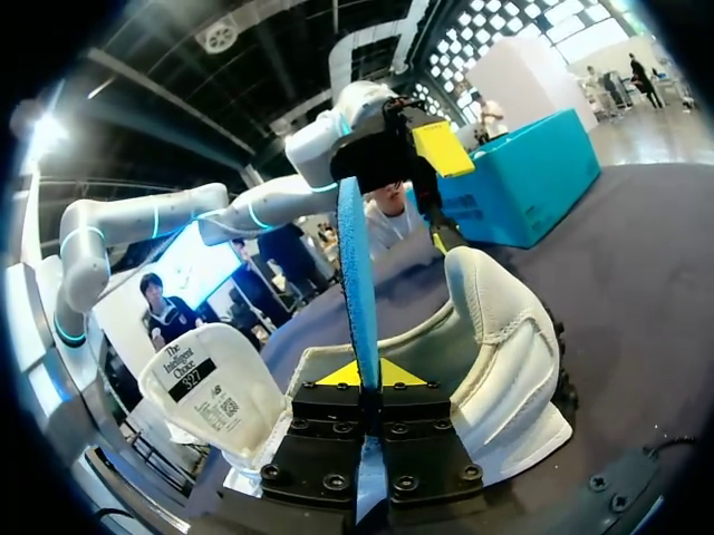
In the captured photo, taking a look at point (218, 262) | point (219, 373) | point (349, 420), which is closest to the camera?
point (349, 420)

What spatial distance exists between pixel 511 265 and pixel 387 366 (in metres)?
0.242

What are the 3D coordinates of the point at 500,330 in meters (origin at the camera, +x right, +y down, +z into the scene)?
(0.052, 0.023, 0.084)

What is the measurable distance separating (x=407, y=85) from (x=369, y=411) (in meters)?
7.801

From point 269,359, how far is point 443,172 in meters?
0.637

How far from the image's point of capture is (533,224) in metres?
0.252

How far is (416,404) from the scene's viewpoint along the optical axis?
7.2cm

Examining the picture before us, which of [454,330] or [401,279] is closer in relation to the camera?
[454,330]

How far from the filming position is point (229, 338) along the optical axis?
0.393 ft

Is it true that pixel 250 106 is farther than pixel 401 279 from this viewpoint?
Yes

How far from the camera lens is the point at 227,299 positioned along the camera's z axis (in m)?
3.203

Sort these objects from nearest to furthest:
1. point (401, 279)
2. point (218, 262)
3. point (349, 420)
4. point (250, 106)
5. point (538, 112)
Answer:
point (349, 420), point (401, 279), point (218, 262), point (538, 112), point (250, 106)

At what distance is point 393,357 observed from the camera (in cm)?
13.3

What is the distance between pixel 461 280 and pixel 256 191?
47.9 centimetres

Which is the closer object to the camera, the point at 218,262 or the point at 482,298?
the point at 482,298

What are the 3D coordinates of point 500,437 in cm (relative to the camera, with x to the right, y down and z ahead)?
(5.8, 7.5, 7.6)

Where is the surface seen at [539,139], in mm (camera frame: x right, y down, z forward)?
(236, -191, 230)

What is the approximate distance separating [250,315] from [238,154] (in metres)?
4.546

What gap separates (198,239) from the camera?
166.4 cm

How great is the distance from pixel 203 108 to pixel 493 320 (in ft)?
18.216

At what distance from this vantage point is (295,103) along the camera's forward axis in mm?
4648

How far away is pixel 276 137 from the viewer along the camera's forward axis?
5405mm

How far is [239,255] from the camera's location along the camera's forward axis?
1799 mm
